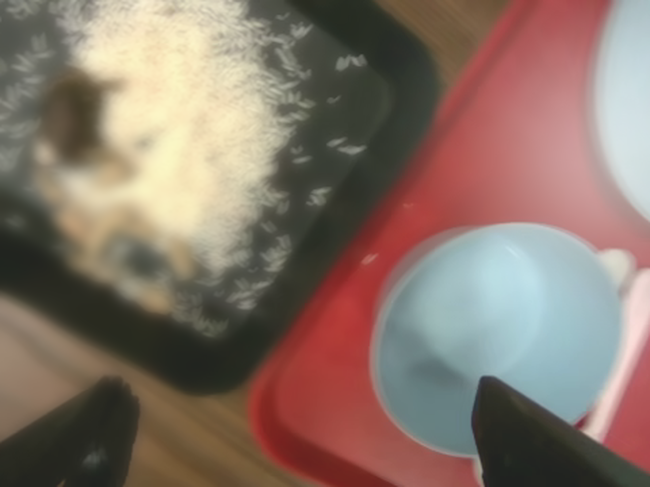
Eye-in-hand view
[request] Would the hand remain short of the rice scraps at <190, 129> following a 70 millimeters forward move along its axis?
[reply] Yes
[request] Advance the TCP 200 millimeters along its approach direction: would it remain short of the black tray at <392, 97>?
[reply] No
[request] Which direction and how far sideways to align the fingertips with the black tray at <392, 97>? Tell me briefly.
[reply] For the black tray at <392, 97>: 43 millimeters to the right.
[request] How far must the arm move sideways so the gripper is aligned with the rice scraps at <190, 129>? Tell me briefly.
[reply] Best guess: 54 millimeters to the left.
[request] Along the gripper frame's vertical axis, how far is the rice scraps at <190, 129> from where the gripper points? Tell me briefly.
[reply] Approximately 30 millimeters up.
